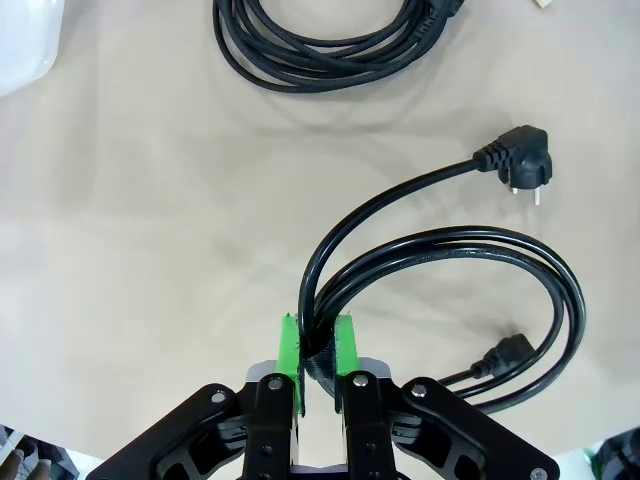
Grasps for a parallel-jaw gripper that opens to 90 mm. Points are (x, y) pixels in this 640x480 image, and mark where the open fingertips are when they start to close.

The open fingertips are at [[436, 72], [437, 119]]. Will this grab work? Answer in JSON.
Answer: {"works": false, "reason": "misses"}

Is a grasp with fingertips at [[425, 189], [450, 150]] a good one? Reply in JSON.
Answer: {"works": false, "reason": "finger_hits_object"}

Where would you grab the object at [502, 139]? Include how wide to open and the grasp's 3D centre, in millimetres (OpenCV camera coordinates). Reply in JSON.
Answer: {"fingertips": [[432, 146], [443, 192]], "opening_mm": 28, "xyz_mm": [70, -46, 201]}

